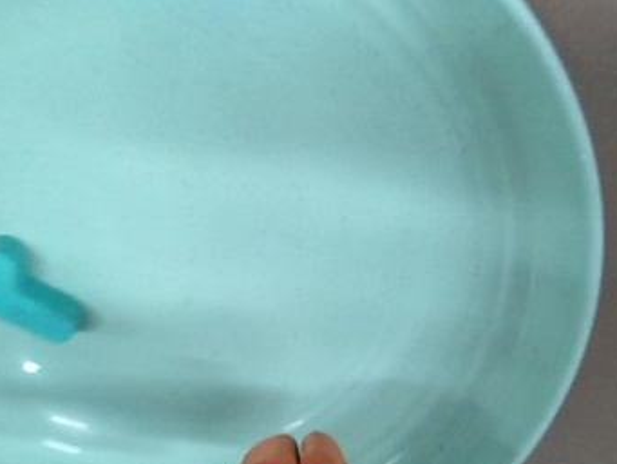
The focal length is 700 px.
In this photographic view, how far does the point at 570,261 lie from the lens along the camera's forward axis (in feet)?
0.50

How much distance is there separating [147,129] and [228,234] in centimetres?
3.0

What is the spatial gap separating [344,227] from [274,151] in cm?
2.5

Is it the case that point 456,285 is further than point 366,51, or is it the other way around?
point 456,285

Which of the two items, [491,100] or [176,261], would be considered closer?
[491,100]

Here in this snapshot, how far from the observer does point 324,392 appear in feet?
0.60

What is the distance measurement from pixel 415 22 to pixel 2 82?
0.08 m

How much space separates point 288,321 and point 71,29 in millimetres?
81

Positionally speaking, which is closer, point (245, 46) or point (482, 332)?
point (245, 46)

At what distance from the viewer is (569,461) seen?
20.8 cm

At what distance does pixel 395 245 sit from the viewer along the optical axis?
165 millimetres

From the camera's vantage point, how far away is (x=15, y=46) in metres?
0.14

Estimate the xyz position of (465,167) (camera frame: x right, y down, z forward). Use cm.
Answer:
(3.5, -1.4, 15.5)

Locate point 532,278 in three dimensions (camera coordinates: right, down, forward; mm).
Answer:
(52, 11, 160)

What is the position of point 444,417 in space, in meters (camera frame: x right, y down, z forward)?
(0.036, 0.049, 0.183)

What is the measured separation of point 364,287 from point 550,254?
44 mm

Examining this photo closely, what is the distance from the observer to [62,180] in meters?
0.15

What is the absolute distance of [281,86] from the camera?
147mm

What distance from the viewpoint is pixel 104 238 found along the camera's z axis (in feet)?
0.53

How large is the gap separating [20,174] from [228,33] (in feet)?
0.18

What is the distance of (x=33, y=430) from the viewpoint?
18.1cm
